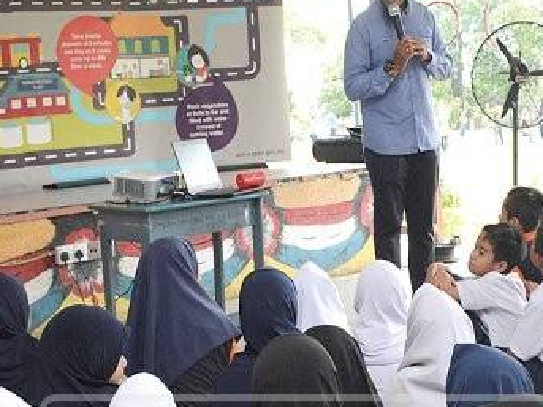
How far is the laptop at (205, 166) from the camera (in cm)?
452.0
